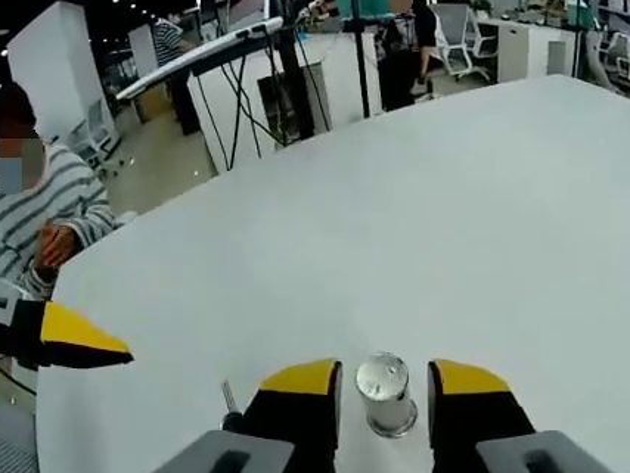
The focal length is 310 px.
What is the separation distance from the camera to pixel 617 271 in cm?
15.3

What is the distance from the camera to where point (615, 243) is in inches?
6.73

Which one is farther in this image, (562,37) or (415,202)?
(562,37)

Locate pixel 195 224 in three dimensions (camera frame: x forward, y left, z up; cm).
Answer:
(32.7, 13.3, 1.2)

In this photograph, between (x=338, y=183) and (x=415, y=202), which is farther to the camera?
(x=338, y=183)

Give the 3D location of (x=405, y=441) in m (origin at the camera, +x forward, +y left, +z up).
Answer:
(0.130, -0.041, -0.106)

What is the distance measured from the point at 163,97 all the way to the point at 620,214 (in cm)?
503.1

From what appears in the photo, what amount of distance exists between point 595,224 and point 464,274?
14.6cm

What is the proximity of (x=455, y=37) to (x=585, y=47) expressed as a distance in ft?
6.718

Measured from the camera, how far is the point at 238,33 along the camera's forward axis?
1.171ft

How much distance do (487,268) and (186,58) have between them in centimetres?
43.3

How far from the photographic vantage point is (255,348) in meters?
0.196

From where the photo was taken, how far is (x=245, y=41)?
0.381 meters

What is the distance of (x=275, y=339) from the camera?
0.199 m

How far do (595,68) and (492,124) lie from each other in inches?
149.70

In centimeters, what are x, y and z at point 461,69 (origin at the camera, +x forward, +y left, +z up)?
(200.5, -110.5, 132.5)

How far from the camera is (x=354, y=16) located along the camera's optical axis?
4.172ft

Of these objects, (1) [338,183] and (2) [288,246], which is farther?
(1) [338,183]

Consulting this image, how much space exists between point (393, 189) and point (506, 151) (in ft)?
0.524

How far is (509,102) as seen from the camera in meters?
0.429

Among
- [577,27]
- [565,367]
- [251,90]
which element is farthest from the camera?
[577,27]

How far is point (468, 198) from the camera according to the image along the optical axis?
0.261 m

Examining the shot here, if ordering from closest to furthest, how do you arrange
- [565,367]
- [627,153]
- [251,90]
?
1. [565,367]
2. [627,153]
3. [251,90]
